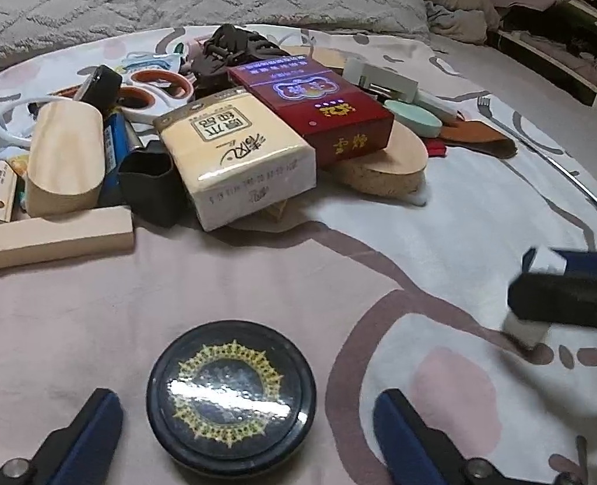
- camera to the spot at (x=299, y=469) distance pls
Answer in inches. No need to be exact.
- That's 3 in.
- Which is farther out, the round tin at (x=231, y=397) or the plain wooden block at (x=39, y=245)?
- The more distant is the plain wooden block.
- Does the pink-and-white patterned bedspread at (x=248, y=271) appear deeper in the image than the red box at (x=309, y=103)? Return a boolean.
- false
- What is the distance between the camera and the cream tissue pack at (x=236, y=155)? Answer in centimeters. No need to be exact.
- Maybe 14 cm.
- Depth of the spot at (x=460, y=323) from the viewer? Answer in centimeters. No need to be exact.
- I'd say 14 cm.
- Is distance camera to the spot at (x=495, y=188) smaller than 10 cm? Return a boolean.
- false
